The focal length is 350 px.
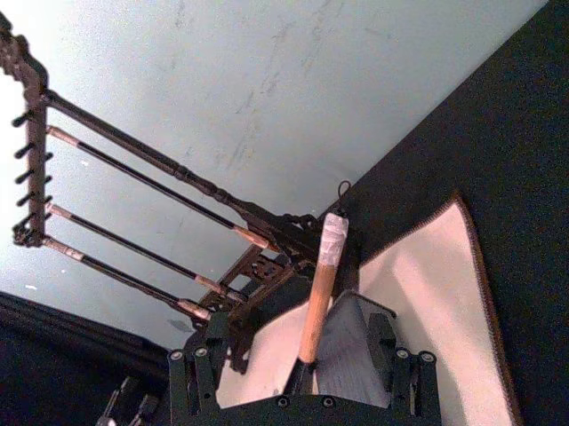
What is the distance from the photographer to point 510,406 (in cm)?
17.2

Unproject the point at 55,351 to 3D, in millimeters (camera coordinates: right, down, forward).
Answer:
(-657, 400, 1004)

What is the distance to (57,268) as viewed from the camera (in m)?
0.856

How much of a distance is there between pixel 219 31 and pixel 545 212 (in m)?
0.345

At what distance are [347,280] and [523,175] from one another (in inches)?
6.95

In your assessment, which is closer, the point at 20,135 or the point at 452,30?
the point at 452,30

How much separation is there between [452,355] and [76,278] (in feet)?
2.980

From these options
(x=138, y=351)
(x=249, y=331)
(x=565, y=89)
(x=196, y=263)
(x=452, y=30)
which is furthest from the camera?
(x=138, y=351)

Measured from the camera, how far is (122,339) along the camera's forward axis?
1.066 m

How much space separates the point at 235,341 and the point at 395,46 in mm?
441

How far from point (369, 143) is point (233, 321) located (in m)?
0.315

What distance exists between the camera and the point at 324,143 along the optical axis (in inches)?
17.97

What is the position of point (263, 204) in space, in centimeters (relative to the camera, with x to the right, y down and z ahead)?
(-3.0, -1.4, 56.2)

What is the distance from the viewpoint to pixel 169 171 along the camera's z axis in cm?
31.1

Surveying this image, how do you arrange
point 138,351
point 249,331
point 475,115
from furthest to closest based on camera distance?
1. point 138,351
2. point 249,331
3. point 475,115

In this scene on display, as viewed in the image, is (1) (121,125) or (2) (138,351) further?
(2) (138,351)

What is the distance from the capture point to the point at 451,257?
258mm

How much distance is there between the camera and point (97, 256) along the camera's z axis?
30.55 inches

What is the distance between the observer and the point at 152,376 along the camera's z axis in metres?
1.064

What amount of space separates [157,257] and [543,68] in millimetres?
409

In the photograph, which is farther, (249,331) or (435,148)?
(249,331)

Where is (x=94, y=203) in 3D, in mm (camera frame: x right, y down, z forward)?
(-345, -18, 640)

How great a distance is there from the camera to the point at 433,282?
26.3 cm
